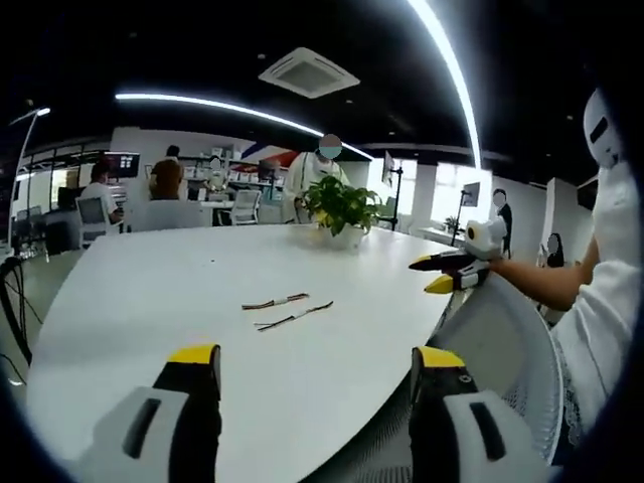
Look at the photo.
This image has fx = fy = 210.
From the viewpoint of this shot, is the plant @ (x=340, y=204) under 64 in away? yes
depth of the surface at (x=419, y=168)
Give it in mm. Maybe 5029 mm.
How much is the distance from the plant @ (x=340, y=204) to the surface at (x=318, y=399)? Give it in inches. Close to 31.0 in.
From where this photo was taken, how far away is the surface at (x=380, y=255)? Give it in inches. It's roughly 37.9 in from the lens.
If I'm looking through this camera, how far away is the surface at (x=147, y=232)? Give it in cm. 83.5 cm or so.
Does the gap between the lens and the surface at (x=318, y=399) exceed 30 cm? no
